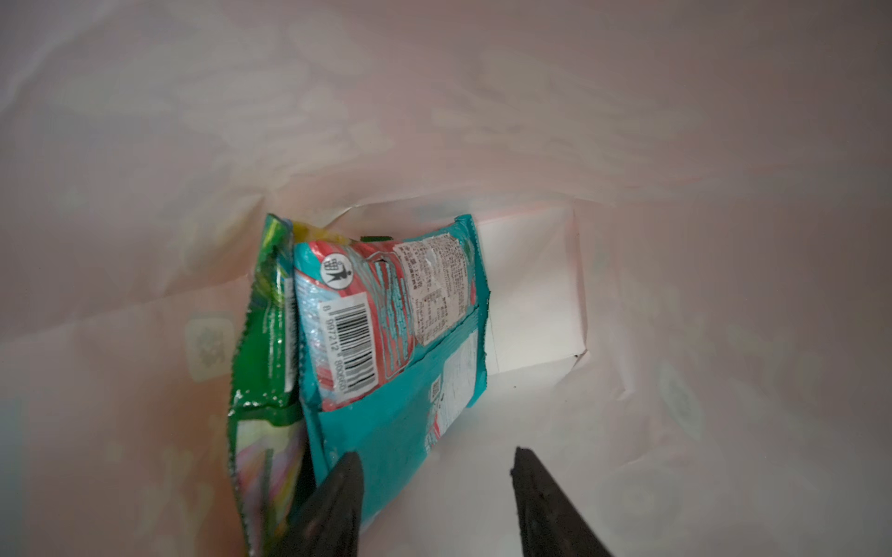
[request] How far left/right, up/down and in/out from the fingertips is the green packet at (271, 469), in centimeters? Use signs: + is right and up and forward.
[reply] [-5.8, -1.2, +0.7]
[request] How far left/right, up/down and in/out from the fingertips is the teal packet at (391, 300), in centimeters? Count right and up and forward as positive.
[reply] [-2.3, +1.8, +6.6]
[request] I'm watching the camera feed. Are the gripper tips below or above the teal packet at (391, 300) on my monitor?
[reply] below
